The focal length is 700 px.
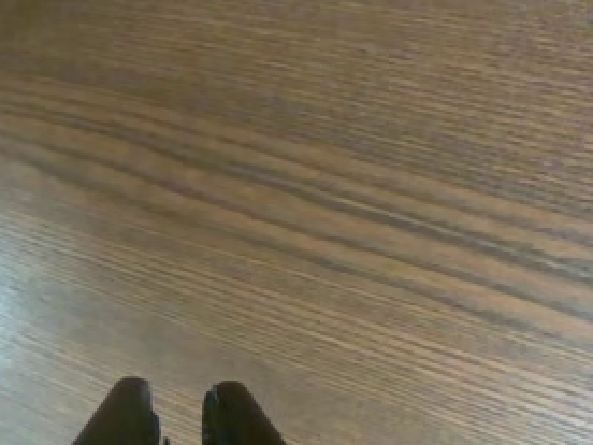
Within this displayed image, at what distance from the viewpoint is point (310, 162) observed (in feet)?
0.769

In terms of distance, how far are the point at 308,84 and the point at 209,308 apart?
8.6 centimetres

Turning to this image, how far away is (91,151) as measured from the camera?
0.254 m

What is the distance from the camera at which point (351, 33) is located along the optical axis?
22.5 centimetres

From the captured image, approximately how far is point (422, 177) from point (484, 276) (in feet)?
0.115

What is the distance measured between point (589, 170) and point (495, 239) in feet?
0.107

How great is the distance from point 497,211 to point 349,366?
69 millimetres

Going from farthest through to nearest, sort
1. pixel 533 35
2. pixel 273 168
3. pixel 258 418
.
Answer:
pixel 273 168
pixel 533 35
pixel 258 418

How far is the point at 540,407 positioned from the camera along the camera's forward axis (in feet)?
0.752

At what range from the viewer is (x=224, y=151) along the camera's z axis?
0.241 m

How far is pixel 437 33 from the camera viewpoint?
0.718 feet

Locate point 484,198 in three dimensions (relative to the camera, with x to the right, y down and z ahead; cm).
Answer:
(5.5, -0.8, 22.3)

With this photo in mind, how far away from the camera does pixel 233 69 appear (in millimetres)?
236

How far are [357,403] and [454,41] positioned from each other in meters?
0.120

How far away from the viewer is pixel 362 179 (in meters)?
0.231

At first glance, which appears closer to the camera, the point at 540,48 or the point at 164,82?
the point at 540,48

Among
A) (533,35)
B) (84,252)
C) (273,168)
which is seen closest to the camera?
(533,35)

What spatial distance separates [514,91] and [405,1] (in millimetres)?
42

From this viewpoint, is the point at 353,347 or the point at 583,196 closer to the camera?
the point at 583,196

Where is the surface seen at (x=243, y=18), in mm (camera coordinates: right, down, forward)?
(-18, -69, 232)

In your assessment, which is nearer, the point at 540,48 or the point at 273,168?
the point at 540,48

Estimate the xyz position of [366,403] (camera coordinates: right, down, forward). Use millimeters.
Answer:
(21, 59, 242)

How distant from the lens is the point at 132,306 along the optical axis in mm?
259
